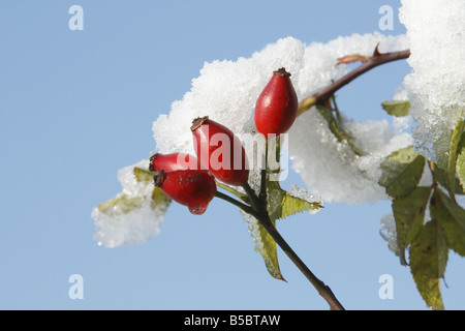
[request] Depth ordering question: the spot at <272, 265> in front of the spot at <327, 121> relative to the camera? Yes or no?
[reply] Yes
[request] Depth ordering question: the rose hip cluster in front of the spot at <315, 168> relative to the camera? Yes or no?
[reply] Yes
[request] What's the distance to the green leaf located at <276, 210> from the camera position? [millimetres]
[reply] Approximately 230 mm
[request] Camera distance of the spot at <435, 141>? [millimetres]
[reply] Approximately 232 mm
